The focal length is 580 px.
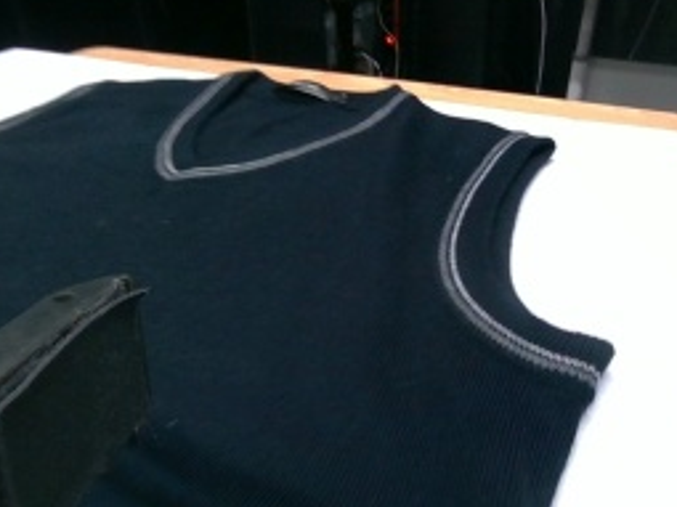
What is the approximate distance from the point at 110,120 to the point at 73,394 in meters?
0.393

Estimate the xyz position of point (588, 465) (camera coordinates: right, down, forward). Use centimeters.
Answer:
(7.6, 6.4, 16.7)

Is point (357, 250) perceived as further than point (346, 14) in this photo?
No

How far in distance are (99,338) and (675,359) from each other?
199 millimetres

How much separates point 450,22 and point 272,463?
1.701 meters

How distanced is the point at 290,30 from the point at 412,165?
1.495 m

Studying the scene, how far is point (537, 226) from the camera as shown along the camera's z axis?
0.927 ft

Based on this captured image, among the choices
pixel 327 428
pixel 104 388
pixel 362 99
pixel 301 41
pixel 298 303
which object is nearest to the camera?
pixel 104 388

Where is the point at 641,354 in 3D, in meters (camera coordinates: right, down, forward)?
(0.112, 0.037, 0.205)

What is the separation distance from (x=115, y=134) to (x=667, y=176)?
34.9 centimetres

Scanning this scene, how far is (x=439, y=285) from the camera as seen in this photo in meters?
0.235

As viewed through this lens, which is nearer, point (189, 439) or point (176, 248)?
point (189, 439)

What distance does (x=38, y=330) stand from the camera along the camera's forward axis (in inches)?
2.93

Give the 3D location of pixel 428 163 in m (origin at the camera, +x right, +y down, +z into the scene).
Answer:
(0.053, -0.052, 0.334)

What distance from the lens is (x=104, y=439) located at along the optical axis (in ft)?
0.258

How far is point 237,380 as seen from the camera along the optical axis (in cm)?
20.0

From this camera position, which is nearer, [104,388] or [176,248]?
[104,388]

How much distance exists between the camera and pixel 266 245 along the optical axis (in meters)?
0.273

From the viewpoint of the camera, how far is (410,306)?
0.740 feet

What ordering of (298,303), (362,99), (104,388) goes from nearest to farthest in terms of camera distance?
(104,388) < (298,303) < (362,99)

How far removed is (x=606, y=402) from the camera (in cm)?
18.7

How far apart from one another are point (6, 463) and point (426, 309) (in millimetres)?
176

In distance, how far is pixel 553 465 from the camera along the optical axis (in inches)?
6.49
